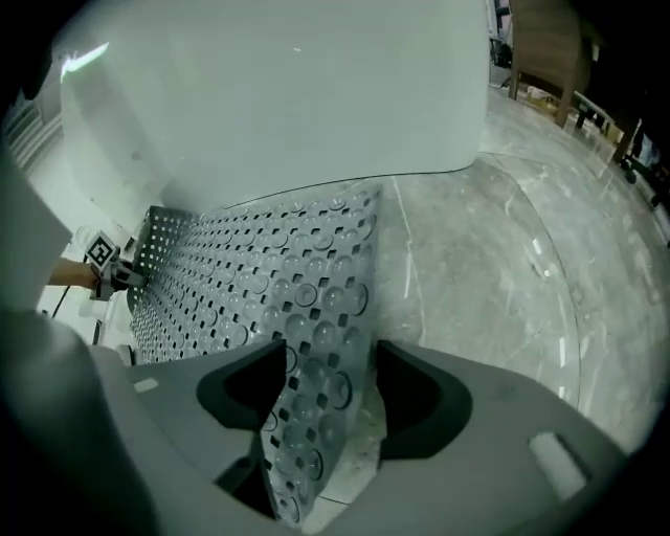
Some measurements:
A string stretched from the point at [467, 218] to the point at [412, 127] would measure 11.2 cm.
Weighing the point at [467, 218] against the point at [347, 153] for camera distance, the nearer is the point at [467, 218].
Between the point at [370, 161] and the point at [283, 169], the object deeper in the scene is the point at [283, 169].
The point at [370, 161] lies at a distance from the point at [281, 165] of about 12.4 cm.
